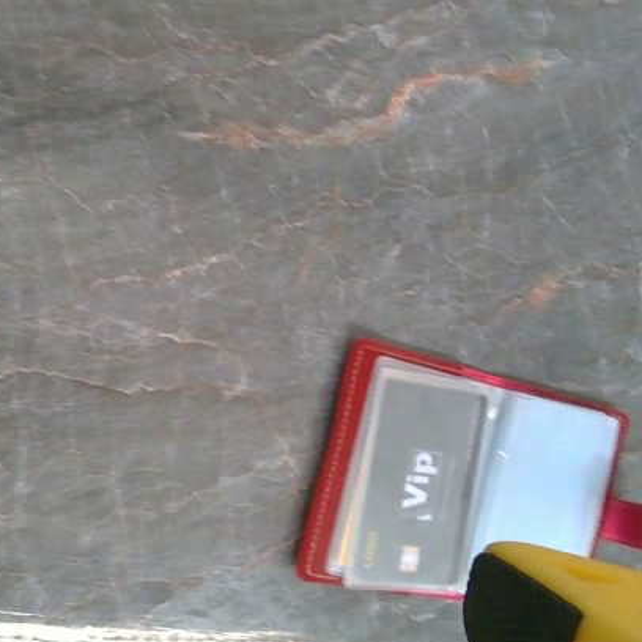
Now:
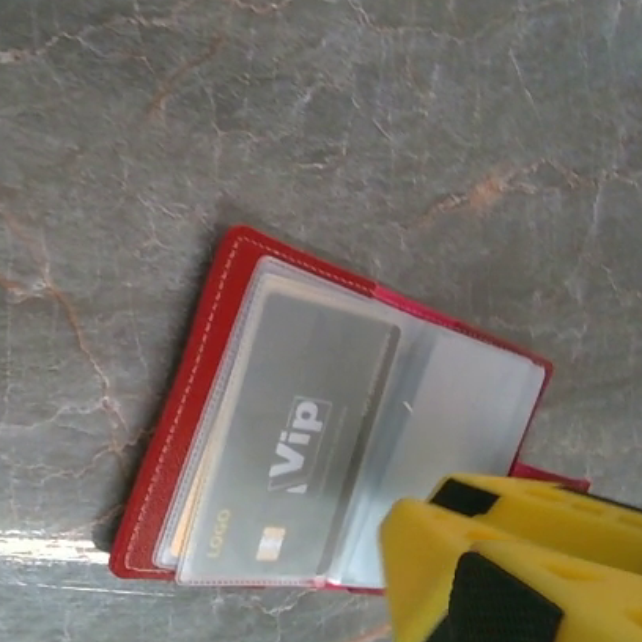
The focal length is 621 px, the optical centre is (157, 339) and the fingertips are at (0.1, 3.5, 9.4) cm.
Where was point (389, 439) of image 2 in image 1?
[492, 478]
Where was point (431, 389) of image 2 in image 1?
[520, 440]
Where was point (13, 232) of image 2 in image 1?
[223, 357]
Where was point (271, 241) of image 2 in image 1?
[384, 345]
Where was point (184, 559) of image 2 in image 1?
[348, 569]
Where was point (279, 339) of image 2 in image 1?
[397, 410]
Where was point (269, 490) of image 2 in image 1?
[404, 517]
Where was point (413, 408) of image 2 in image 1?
[506, 454]
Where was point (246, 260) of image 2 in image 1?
[368, 360]
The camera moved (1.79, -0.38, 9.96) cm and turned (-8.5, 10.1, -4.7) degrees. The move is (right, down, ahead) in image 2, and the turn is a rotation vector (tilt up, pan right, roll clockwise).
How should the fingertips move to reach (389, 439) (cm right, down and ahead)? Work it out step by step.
Same point in image 1: (492, 478)
Lens distortion: too large to triangulate
Depth by eye ~ 20.4 cm
Right of the camera = (x - centre x) * depth / focal length = (389 - 157) * 20.4 / 621 = 7.6 cm
Down from the camera = (y - centre y) * depth / focal length = (439 - 339) * 20.4 / 621 = 3.3 cm
Offset = (right, down, depth) - fingertips = (7.6, 3.3, 20.4) - (0.1, 3.5, 9.4) = (7.5, -0.2, 11.0) cm
If I closed now, would that point be between the fingertips? no
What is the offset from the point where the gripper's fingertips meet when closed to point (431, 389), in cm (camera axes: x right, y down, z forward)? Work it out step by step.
Same point in image 1: (520, 440)
Lens distortion: small
With the camera's turn undone = (520, 440) rotated by (8.5, -10.1, 4.7) degrees = (377, 365)
Parallax in x = 377 - 431 = -54 px
Pixels from centre = 377 - 157 = 220 px
Depth = (focal length * move right - pixels from centre * move ahead) / parallax = (621 * 1.79 - 220 * 9.96) / (-54) = (1111.59 - 2191.2) / (-54) = -1079.61 / (-54) = 20.0 cm
Right of the camera = (x - centre x) * depth / focal length = (431 - 157) * 20.0 / 621 = 8.8 cm
Down from the camera = (y - centre y) * depth / focal length = (389 - 339) * 20.0 / 621 = 1.6 cm
Offset = (right, down, depth) - fingertips = (8.8, 1.6, 20.0) - (0.1, 3.5, 9.4) = (8.7, -1.9, 10.6) cm
If I closed now, would that point be between the fingertips? no
